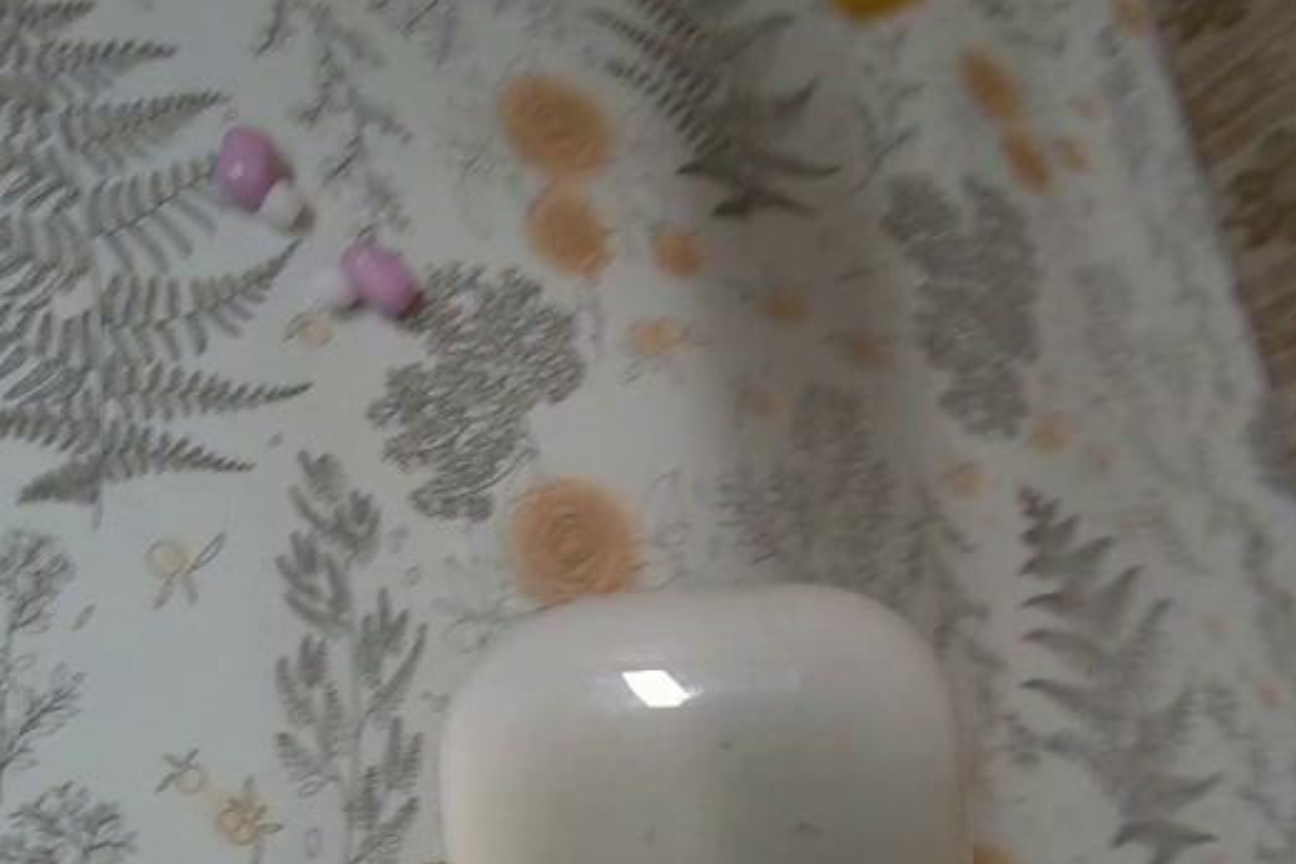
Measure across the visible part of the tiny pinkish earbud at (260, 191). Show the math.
True span ~ 2.8 cm
Edges: (229, 129), (278, 227)
Span in the image = sqrt((278 - 229)**2 + (227 - 129)**2) = 110 px
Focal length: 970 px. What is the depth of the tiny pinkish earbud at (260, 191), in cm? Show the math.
Distance = focal length * true span / span in the image = 970 * 2.8 / 110 = 24.7 cm
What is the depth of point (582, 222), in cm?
31.7
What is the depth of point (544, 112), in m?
0.322
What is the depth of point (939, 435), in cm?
36.8
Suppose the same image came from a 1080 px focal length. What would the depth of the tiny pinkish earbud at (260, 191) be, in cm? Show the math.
Distance = focal length * true span / span in the image = 1080 * 2.8 / 110 = 27.5 cm
